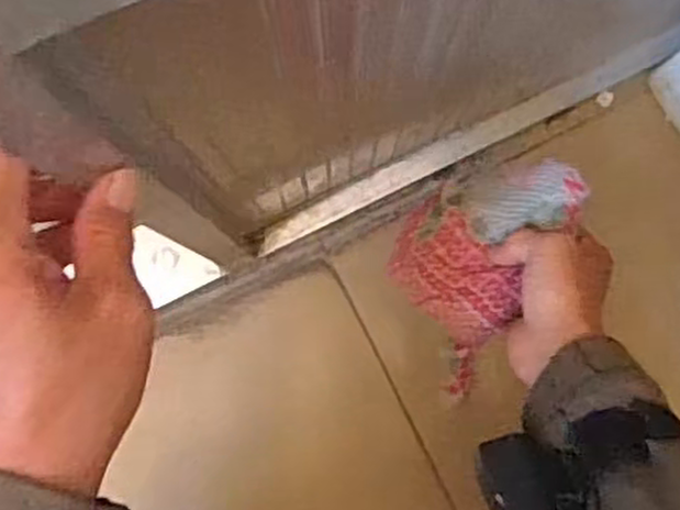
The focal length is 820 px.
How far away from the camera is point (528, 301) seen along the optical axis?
0.505 meters

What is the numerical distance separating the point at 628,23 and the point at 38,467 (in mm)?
643

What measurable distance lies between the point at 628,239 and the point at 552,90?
0.173 m

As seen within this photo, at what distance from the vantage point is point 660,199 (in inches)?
31.79

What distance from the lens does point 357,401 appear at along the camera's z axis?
795mm

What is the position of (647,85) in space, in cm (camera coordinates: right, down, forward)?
(31.5, -17.5, 81.1)

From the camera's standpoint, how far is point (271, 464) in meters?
0.790

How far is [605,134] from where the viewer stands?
0.818 metres

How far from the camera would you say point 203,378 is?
2.617 feet

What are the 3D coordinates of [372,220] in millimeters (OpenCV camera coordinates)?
(33, -34, 800)

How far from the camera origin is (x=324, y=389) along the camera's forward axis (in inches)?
31.49

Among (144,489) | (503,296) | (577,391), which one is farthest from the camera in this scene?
(144,489)

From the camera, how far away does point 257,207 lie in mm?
734

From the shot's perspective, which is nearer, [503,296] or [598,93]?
[503,296]

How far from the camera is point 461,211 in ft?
1.867

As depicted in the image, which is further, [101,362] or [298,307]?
[298,307]

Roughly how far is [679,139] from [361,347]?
384 mm

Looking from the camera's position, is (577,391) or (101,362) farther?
(577,391)

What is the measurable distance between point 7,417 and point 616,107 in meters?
0.695

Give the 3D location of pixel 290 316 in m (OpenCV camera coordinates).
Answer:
(-0.046, 0.059, 0.806)

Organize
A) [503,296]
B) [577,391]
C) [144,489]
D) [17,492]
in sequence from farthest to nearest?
[144,489] > [503,296] > [577,391] > [17,492]

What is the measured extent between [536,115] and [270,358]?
1.151 ft

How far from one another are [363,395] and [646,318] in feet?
0.969
